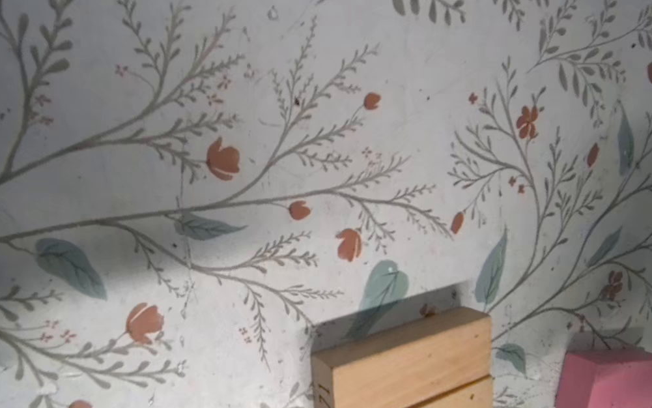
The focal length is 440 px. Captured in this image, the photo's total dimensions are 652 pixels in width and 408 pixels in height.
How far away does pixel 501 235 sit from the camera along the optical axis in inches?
8.25

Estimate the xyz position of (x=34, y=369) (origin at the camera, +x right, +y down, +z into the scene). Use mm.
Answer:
(-83, 44, 107)

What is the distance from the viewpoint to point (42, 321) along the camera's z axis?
108mm

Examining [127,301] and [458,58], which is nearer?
[127,301]

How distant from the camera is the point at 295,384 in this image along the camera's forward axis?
157mm

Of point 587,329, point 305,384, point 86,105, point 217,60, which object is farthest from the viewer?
point 587,329

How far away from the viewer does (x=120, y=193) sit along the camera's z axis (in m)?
0.120

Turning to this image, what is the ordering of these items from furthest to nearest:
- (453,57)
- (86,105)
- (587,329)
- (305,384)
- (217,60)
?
1. (587,329)
2. (453,57)
3. (305,384)
4. (217,60)
5. (86,105)

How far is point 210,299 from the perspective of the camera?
0.448 feet

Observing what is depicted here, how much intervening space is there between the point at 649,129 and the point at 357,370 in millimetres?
197

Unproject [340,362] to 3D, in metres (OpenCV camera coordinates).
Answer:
(0.004, 0.052, 0.152)

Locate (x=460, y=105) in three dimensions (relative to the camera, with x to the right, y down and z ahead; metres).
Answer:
(0.049, -0.033, 0.190)

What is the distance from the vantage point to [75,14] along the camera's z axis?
0.112m

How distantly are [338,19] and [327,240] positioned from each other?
6.8 cm

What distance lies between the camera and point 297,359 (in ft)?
0.514

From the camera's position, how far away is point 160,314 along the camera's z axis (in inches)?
5.02

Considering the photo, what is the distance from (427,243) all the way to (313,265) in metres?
0.053

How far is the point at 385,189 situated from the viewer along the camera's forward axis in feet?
0.568

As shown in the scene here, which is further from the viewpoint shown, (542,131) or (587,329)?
(587,329)

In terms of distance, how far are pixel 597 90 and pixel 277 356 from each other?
0.184 meters

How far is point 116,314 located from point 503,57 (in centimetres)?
17.2

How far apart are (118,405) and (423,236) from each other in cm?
12.8

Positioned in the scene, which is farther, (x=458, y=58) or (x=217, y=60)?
(x=458, y=58)
